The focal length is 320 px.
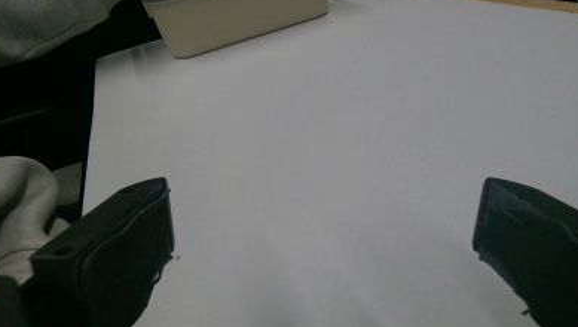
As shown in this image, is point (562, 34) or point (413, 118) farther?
point (562, 34)

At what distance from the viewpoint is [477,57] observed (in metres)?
0.297

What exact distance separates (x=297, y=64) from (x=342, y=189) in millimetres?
209

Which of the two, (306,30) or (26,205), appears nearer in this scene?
(26,205)

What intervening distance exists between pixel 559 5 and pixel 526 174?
0.387 meters

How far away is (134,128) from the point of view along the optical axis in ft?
1.001

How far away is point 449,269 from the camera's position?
0.458ft

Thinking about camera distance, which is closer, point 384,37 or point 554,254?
point 554,254

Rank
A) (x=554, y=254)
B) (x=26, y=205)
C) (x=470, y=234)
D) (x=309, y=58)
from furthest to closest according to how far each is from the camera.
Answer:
(x=309, y=58), (x=26, y=205), (x=470, y=234), (x=554, y=254)

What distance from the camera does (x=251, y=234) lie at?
6.98 inches

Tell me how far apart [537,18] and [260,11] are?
0.326 metres

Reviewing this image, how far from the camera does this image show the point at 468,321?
0.122 meters

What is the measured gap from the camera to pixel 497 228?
81mm

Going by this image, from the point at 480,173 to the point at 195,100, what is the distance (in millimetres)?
261

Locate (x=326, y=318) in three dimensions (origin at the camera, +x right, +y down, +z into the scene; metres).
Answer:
(0.016, 0.065, 0.134)

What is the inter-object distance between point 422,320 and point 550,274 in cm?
7.1

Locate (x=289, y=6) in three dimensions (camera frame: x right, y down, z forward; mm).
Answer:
(0, -219, 452)

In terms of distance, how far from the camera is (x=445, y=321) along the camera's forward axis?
0.123 meters

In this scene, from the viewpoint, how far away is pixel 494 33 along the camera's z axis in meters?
0.335

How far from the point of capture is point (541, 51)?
0.287 meters

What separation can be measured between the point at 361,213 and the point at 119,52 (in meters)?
0.506

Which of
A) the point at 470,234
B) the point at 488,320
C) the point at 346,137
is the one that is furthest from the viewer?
the point at 346,137

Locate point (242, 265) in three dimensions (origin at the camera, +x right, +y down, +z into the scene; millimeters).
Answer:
(-23, 51, 162)
